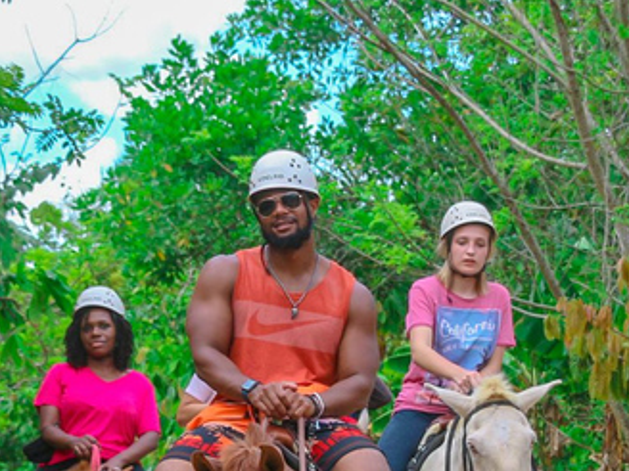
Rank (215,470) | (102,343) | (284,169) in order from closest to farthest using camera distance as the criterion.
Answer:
(215,470) → (284,169) → (102,343)

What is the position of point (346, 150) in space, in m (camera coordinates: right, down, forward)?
(0.36, -0.97, 15.22)

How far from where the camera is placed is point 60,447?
7.88 m

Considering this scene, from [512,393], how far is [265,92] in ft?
29.8

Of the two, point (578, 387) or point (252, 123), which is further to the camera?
point (252, 123)

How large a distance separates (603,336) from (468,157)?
5.33 m

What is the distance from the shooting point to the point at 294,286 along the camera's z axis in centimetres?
557

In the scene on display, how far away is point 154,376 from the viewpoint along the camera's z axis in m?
14.6

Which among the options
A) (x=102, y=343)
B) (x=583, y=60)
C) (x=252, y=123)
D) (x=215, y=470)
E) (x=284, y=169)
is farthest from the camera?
(x=252, y=123)

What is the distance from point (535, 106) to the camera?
516 inches

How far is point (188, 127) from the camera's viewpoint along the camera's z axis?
15.1 m

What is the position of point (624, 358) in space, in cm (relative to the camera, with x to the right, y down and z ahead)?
(210, 84, 921)

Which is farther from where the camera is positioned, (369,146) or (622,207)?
(369,146)

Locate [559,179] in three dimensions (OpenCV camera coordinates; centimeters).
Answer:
(263, -61, 1456)

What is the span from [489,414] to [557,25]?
13.4ft

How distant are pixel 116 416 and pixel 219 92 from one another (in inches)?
302

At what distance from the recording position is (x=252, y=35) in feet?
55.5

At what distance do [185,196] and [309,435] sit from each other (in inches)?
394

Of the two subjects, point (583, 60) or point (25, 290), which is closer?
point (25, 290)

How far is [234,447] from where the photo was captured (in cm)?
471

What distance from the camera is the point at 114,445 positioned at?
8.08 m

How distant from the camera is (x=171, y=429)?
14.3 meters

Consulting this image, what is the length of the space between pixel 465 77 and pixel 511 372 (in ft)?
11.6
